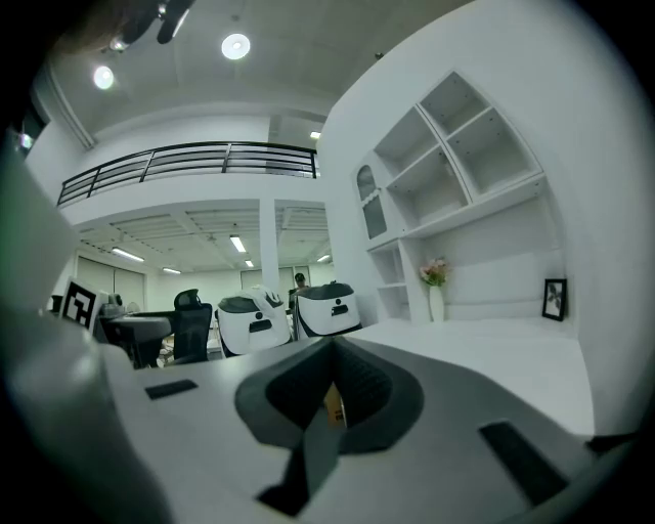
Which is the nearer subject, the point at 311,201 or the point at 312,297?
the point at 312,297

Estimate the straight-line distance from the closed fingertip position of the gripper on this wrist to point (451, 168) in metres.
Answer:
0.846

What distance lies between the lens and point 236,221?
2.870 m

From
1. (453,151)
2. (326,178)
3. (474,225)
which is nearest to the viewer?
(453,151)

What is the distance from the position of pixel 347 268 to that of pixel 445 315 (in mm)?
1218

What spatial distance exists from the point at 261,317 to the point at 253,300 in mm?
140

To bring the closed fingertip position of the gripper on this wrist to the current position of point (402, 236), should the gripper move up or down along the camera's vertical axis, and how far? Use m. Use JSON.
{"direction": "up", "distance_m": 0.183}

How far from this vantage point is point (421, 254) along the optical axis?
2.775ft

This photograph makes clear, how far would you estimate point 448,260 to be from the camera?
760 mm

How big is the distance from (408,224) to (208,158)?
313.7 centimetres

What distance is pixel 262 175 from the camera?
2031 millimetres

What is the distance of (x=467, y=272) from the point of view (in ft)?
2.181

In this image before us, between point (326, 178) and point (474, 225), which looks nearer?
point (474, 225)

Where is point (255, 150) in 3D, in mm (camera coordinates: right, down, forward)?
(-1373, -1957, 2240)

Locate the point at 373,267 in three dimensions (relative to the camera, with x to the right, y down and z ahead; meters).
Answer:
(0.277, 0.045, 1.040)

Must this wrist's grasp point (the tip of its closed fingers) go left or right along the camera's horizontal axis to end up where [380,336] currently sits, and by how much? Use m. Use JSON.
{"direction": "right", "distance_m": 0.256}

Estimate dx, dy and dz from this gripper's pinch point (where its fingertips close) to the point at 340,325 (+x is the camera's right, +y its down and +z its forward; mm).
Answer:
(73, 512, 1179)

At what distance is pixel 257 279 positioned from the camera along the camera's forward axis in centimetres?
548.9

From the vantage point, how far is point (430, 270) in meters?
0.750

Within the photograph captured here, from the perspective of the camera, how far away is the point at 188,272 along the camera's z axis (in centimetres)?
458.8

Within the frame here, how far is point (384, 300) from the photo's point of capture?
100.2 centimetres

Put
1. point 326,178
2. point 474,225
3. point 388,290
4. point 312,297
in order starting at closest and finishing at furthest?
point 474,225
point 388,290
point 312,297
point 326,178

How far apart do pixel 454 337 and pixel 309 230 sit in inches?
142.59

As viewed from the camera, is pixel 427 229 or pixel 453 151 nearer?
pixel 453 151

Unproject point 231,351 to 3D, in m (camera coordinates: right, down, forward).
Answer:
(-0.694, 0.623, 0.865)

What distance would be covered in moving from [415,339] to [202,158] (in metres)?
3.533

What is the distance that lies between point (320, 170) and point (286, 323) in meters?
2.406
